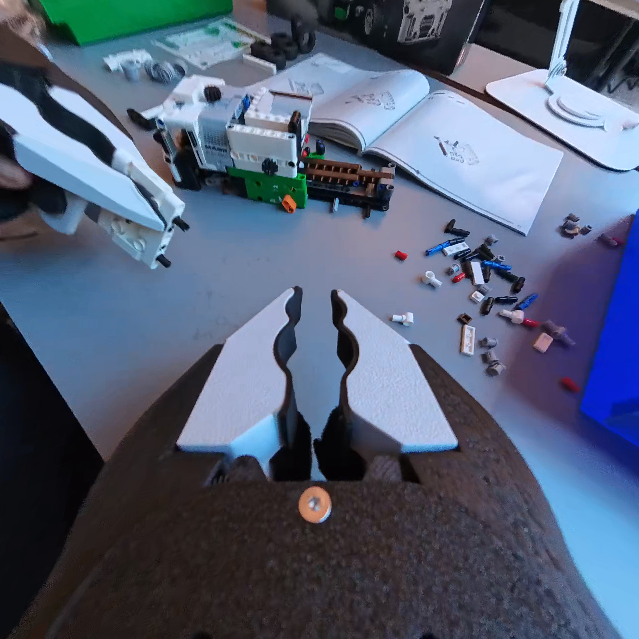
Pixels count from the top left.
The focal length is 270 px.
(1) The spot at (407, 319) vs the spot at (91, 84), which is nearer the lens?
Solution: spot at (407, 319)
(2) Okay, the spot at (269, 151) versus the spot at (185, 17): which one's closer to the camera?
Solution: spot at (269, 151)
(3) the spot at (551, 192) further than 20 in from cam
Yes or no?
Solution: No.
